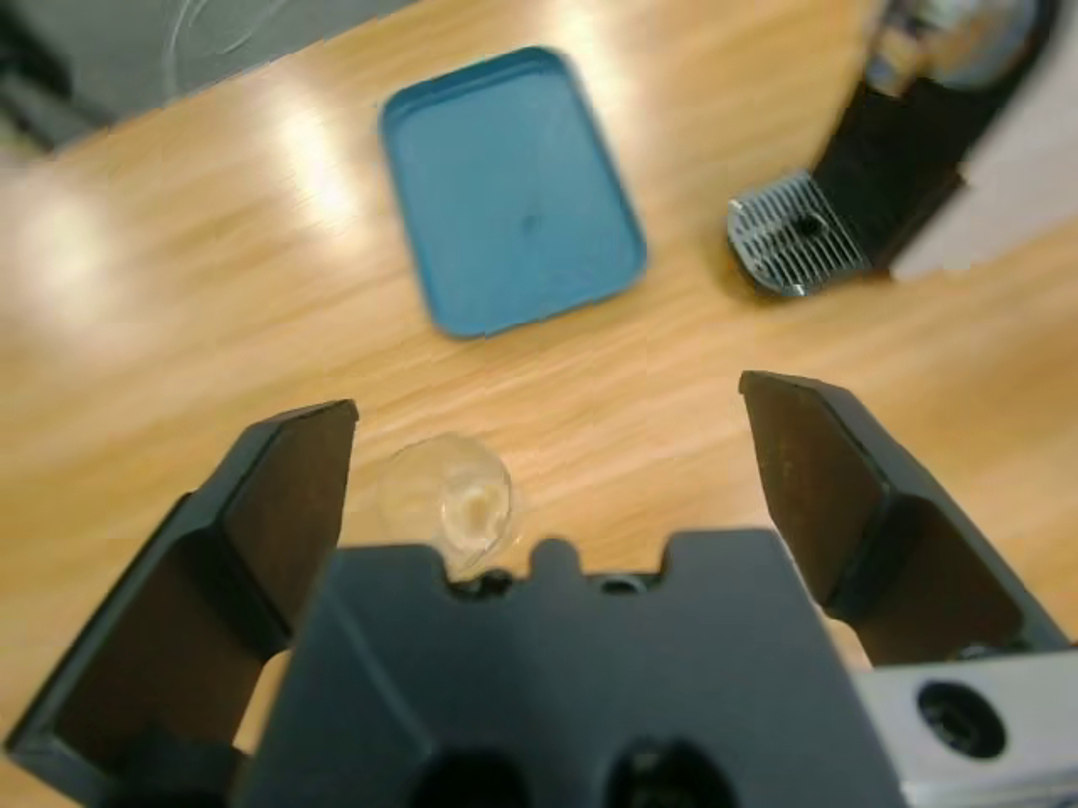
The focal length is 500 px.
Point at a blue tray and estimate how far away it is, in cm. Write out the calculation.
Pixel: (522, 226)
Edges: (406, 227), (608, 157)
Size in the image = √((608 - 406)² + (227 - 157)²) = 214 px
Physical size ≈ 16.8 cm
Distance from the camera = focal length × physical size / size in the image = 500 × 16.8 / 214 = 39.3 cm
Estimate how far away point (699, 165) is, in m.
0.39
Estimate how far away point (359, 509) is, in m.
0.35
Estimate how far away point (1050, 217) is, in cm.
32.8
